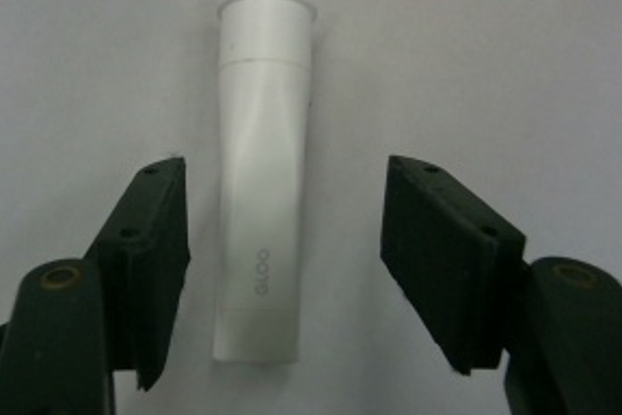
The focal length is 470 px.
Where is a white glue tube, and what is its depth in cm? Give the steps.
Location: (262, 182)
Edges: (222, 173), (302, 175)
Size in the image = √((302 - 222)² + (175 - 173)²) = 80 px
Physical size ≈ 1.9 cm
Distance from the camera = focal length · physical size / size in the image = 470 · 1.9 / 80 = 11.2 cm
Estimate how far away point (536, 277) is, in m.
0.064
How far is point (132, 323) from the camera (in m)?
0.068
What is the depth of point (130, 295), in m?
0.067
